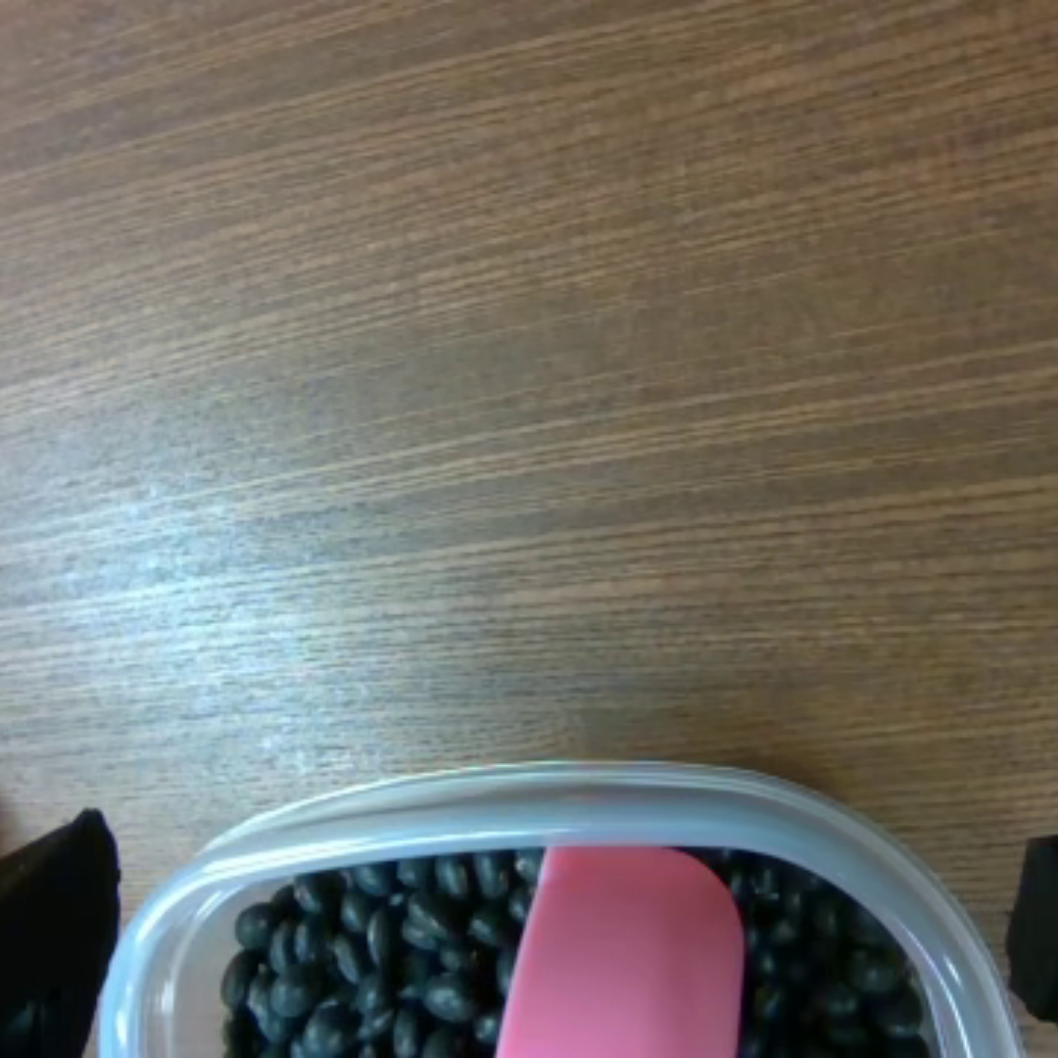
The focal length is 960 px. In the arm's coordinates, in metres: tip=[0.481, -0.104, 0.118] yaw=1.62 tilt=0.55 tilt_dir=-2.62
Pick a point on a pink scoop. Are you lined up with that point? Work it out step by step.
Pink scoop: at (627, 974)
Going straight down, the gripper lands at: (681, 765)
Error right in the image: about -0.007 m
Error up in the image: about -0.031 m
Image right, in the arm's axes = (cos(yaw), sin(yaw)) = (cos(1.62), sin(1.62)) = (-0.049, 0.999)
Image up, in the arm's axes = (-sin(yaw), cos(yaw)) = (-0.999, -0.049)
Move = error right * image right + error up * image up = -0.007 * (-0.049, 0.999) + (-0.031) * (-0.999, -0.049) = (0.031, -0.005) m
Target = tip + move = (0.481, -0.104) + (0.031, -0.005) = (0.512, -0.109) m
Distance to move = sqrt(0.031^2 + (-0.005)^2) = 0.031 m
Lined up (within 0.02 m)? 0.031 >= 0.02, so no
